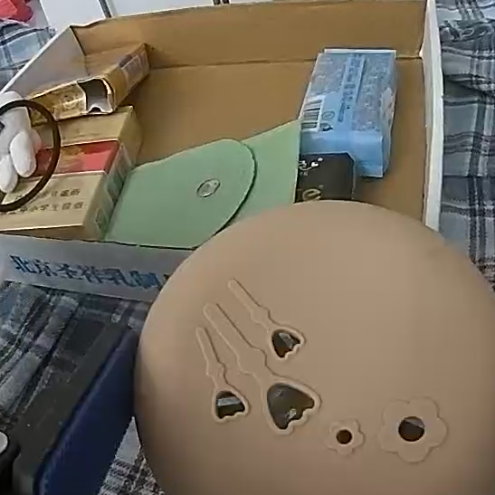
> Turning the picture 90 degrees clockwise into portrait, which half would hold the blue tissue pack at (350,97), the bottom or top? Answer in JSON.
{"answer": "bottom"}
> To move the blue tissue pack off the picture by the shortest route, should it be slid left or right? Answer in JSON.
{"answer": "right"}
